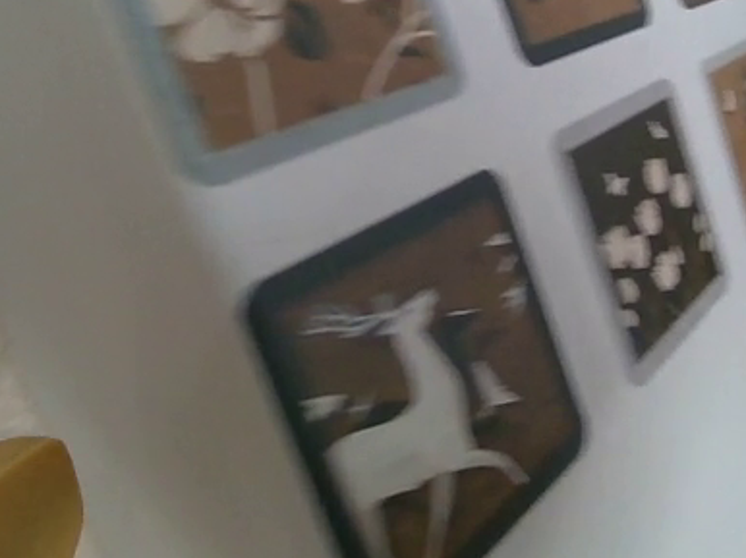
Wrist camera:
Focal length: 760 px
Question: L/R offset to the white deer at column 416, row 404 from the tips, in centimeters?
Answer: 0.3 cm left, more or less.

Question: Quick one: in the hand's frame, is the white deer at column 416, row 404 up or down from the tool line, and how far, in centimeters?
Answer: Nudge it 1.6 cm up.

